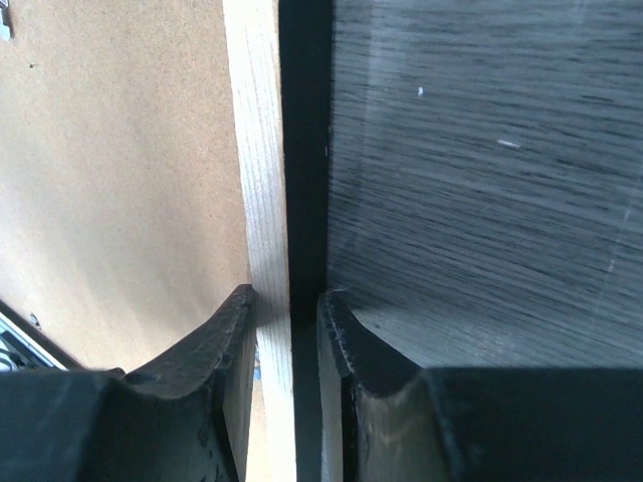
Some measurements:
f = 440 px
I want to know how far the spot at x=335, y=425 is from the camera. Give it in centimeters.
9.1 cm
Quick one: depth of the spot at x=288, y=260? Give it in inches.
4.8 in
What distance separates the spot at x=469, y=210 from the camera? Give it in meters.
0.102 m
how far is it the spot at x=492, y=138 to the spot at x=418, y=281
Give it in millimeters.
45 mm
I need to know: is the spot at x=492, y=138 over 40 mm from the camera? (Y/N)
Y
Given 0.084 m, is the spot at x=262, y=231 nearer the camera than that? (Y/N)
N
